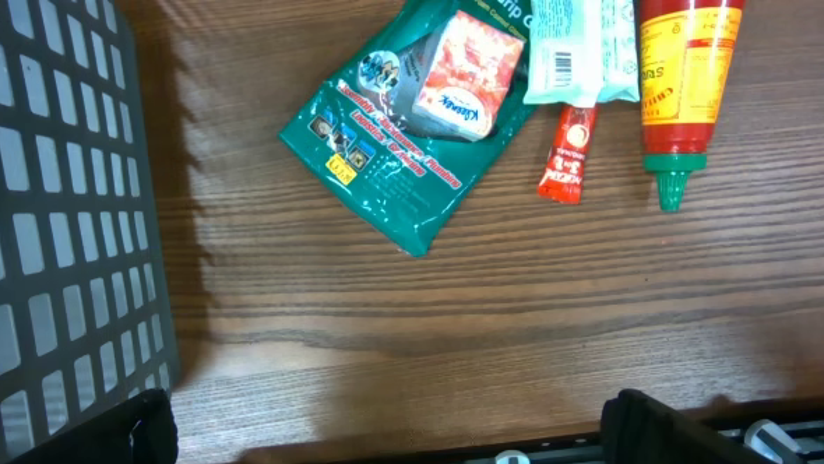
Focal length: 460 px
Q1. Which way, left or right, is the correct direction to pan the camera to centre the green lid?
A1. Right

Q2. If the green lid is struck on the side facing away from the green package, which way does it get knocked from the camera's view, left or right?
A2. Left

